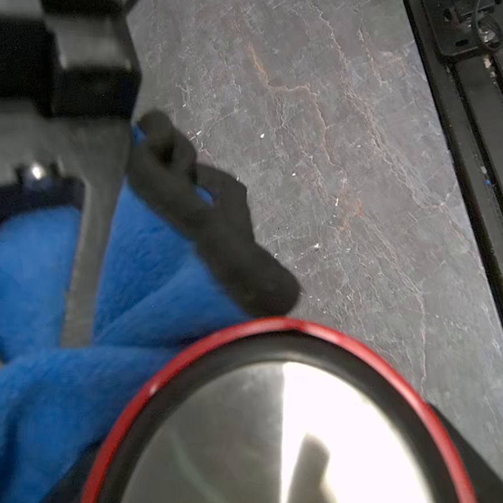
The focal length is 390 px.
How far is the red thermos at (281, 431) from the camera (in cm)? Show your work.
True span: about 5.9 cm
Edge pixels: (110, 431), (447, 431)
Apparent span = 447 - 110 = 337 px
Distance = focal length * true span / apparent span = 390 * 5.9 / 337 = 6.8 cm
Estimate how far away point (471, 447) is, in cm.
7.6
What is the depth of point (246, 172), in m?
0.371
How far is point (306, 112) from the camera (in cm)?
37.7
